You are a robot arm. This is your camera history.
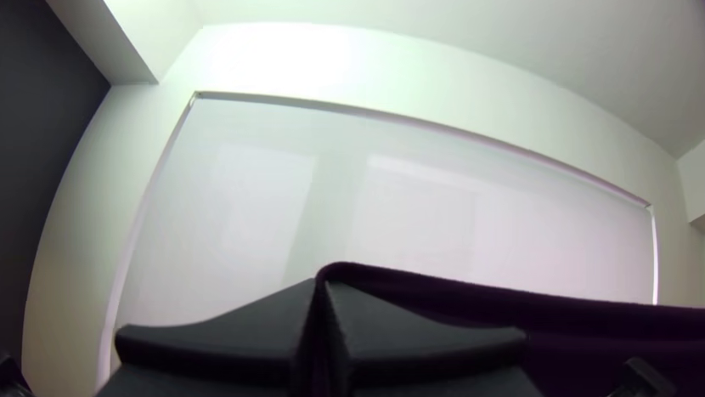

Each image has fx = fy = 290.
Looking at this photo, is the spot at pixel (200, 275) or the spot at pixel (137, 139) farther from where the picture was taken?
the spot at pixel (137, 139)
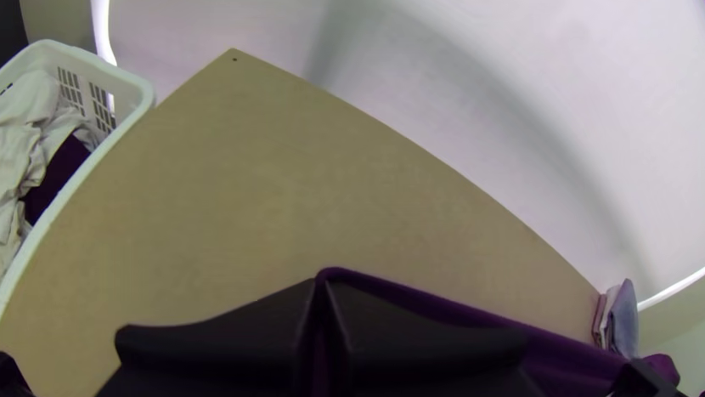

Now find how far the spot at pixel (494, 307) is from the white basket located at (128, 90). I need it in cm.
around 58.2 cm
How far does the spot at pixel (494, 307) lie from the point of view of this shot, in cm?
around 34.3 cm
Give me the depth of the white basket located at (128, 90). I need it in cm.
around 29.7 cm
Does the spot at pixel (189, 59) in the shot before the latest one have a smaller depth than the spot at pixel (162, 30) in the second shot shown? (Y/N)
N
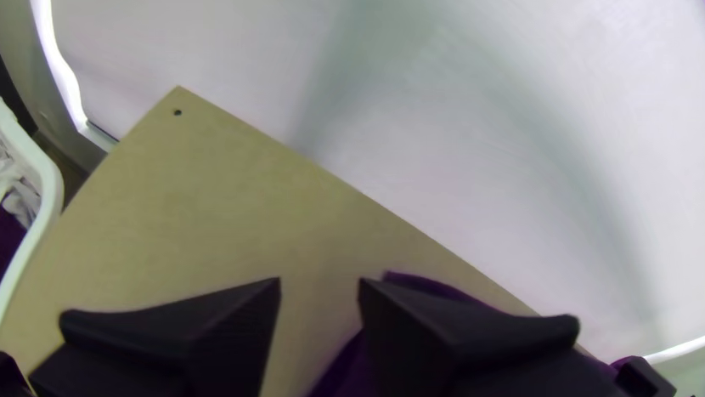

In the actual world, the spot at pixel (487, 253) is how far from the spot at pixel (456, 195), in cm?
around 12.7 cm
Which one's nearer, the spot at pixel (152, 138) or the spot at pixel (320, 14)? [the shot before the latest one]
the spot at pixel (152, 138)
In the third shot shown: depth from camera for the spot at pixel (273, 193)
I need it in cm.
around 22.1 cm
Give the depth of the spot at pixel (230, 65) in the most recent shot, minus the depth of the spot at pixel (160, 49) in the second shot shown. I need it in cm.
-20.1 cm
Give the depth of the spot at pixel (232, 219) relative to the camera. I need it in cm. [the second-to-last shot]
around 25.9 cm
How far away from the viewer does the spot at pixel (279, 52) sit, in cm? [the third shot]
around 23.9 cm
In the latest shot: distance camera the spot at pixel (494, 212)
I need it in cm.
around 31.9 cm
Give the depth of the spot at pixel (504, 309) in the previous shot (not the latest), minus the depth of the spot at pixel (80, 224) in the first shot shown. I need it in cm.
-35.0 cm
